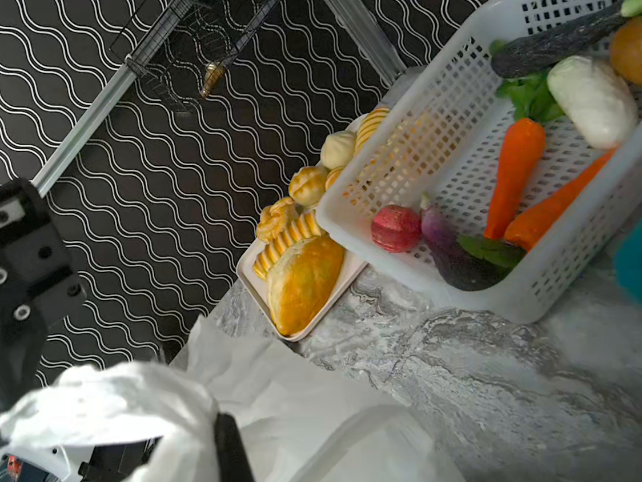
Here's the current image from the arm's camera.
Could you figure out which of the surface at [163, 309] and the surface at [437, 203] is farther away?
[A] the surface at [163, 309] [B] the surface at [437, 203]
[A]
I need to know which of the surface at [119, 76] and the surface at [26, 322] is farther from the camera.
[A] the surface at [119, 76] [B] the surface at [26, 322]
[A]
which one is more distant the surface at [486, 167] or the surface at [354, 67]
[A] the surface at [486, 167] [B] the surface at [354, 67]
[B]
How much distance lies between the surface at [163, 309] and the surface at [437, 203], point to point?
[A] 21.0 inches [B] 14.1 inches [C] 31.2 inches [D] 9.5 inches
[A]
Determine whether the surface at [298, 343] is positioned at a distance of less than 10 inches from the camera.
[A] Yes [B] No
[B]
